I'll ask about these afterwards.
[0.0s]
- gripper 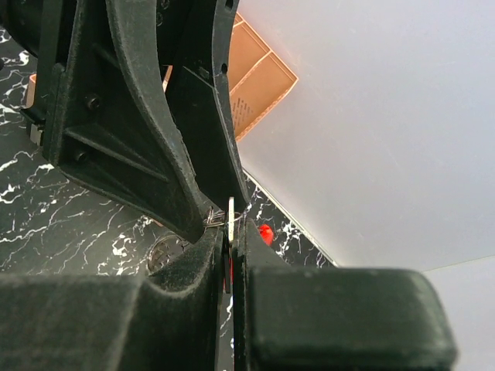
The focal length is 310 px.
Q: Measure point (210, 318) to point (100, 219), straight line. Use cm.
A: 52.6
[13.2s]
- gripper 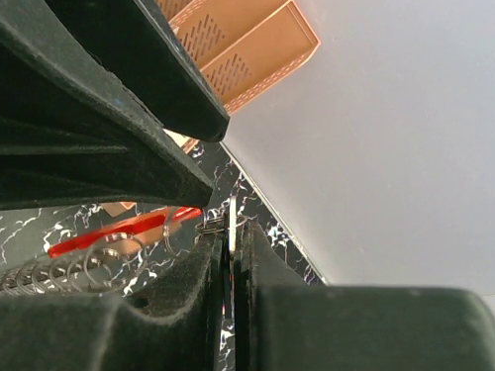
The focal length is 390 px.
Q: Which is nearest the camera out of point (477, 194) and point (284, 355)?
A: point (284, 355)
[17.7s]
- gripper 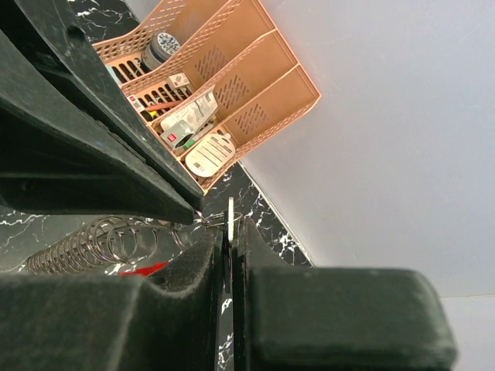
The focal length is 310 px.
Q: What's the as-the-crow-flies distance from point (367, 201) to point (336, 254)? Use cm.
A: 19.9
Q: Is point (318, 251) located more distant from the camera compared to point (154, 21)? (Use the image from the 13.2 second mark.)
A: Yes
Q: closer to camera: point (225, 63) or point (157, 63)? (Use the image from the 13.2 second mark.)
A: point (157, 63)
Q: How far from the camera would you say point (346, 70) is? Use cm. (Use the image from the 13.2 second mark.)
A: 64.8
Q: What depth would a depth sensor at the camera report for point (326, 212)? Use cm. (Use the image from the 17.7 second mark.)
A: 79.6
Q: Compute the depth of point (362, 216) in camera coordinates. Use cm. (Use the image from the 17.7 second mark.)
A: 75.3
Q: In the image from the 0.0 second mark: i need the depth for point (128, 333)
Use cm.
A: 3.2
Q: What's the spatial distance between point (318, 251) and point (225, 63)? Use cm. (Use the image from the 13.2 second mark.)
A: 45.7
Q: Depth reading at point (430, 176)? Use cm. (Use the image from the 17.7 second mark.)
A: 63.2
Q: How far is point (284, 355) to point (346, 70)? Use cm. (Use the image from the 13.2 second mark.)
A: 66.7
